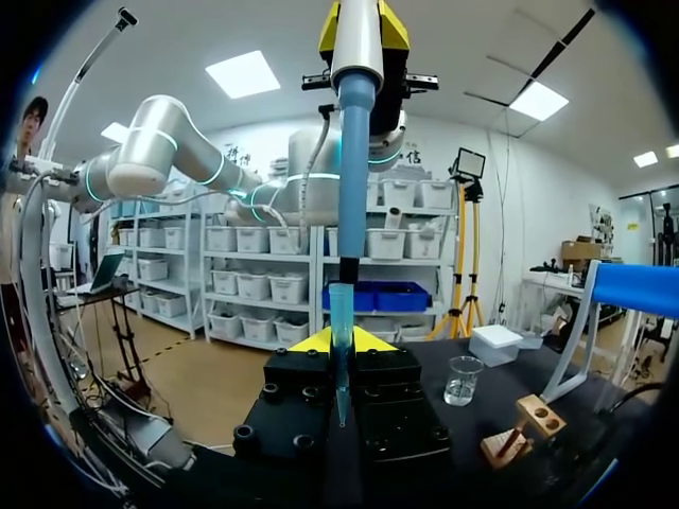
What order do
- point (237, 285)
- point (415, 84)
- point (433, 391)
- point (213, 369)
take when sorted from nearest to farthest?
1. point (415, 84)
2. point (433, 391)
3. point (213, 369)
4. point (237, 285)

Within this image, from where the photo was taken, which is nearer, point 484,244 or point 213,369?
point 213,369

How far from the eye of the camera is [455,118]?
83.89 inches

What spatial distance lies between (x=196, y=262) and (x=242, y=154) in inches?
57.21

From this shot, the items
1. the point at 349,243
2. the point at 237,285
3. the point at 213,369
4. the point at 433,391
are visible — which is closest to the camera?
the point at 349,243

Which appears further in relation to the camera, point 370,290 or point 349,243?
point 370,290

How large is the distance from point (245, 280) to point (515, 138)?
3.71 m

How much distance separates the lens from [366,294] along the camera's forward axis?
173.3 centimetres

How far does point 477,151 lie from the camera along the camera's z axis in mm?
2189

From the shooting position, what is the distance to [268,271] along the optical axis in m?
2.20

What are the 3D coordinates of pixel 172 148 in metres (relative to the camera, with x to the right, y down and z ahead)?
(-0.315, -0.181, 0.291)

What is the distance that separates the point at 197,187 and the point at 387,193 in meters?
1.93

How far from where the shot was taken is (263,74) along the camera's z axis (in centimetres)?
151.8

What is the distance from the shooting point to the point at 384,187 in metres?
1.81

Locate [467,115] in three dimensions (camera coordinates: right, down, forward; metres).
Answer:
(1.460, -1.567, 2.012)

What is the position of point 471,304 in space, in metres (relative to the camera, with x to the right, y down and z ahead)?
(1.152, 0.519, 1.741)

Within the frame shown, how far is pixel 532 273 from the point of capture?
1.74 meters

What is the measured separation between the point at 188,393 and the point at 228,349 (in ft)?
2.70

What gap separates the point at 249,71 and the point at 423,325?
2974 millimetres

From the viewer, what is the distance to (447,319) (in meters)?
1.60

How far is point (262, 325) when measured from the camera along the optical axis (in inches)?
72.71

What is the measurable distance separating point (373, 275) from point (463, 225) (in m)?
1.06

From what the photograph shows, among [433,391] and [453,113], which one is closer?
[433,391]
